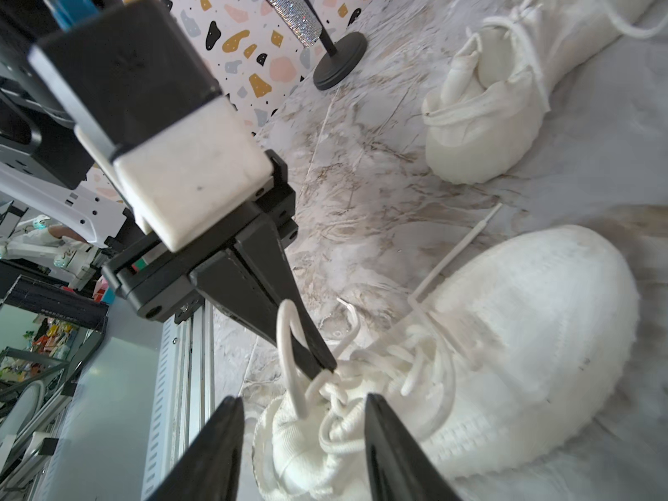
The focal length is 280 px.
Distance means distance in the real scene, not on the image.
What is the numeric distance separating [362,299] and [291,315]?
0.489ft

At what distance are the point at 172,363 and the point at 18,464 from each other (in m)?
0.604

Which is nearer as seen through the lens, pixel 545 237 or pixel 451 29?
pixel 545 237

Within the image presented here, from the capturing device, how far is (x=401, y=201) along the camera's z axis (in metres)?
0.290

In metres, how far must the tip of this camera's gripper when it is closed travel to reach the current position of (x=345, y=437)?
0.052

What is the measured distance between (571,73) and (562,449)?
257mm

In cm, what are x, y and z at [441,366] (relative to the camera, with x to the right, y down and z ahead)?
(5.4, 5.6, 15.2)

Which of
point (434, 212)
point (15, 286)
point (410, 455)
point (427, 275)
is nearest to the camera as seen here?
point (410, 455)

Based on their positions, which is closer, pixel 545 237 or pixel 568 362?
pixel 568 362

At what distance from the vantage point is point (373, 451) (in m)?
0.087

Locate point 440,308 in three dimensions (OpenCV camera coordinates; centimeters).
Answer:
(6.1, 3.2, 17.3)

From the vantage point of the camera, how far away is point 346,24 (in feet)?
2.111

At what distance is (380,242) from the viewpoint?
282 mm

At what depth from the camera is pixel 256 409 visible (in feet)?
0.900

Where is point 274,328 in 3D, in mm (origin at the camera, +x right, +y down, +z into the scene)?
(-28, 33, 126)

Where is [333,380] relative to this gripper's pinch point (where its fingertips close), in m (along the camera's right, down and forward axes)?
(0.009, 0.009, 0.042)

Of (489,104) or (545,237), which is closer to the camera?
(545,237)

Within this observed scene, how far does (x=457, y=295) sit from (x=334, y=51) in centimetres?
49.9

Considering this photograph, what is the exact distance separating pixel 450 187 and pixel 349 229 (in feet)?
0.345

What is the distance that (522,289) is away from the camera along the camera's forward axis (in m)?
0.169

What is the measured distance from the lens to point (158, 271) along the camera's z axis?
11.3 cm

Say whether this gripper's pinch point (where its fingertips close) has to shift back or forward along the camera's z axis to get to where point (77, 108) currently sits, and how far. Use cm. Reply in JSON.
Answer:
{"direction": "back", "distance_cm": 4.5}

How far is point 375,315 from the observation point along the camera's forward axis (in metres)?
0.248

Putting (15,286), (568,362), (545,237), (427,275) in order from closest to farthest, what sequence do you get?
1. (568,362)
2. (545,237)
3. (427,275)
4. (15,286)

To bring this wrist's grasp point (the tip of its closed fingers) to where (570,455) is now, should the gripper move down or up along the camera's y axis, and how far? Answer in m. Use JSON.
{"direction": "down", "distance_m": 0.044}

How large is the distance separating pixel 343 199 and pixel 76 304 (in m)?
0.774

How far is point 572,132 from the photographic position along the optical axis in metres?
0.226
